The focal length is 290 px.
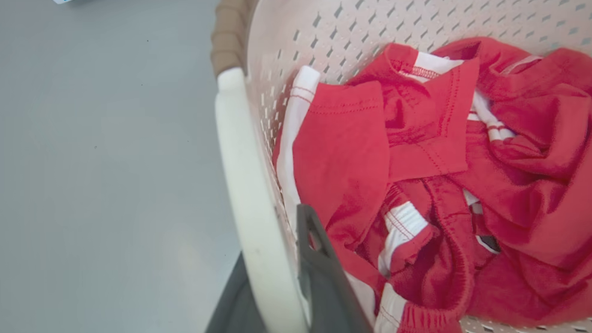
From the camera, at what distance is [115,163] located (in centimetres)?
23.7

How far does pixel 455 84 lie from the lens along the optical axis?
0.218 meters

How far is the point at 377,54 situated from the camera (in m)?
0.213

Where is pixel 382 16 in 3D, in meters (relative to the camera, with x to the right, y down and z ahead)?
(0.052, -0.090, 0.185)

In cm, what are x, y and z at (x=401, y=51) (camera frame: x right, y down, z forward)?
(7.6, -8.2, 21.8)

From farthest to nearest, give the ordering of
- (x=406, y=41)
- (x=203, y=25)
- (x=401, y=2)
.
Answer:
(x=203, y=25), (x=406, y=41), (x=401, y=2)

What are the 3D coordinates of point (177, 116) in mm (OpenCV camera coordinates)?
(-98, -41, 248)

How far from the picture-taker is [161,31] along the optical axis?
26.0 centimetres

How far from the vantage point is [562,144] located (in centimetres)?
19.6

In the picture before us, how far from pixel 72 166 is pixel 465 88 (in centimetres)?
30.8

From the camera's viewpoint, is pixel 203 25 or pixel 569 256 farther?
pixel 203 25

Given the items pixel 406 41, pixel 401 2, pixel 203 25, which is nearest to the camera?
pixel 401 2

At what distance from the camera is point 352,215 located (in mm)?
194

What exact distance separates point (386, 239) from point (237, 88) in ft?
0.501

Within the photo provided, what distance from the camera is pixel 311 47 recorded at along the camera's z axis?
168mm

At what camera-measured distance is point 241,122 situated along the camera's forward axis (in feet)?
0.263

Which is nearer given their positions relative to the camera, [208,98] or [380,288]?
[380,288]

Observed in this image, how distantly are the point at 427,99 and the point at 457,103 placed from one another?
0.079 feet

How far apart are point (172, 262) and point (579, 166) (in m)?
0.298

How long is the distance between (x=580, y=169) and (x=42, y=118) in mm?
396

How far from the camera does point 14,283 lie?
0.213 metres

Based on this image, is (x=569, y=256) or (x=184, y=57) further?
(x=184, y=57)

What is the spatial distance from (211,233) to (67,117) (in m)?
0.151
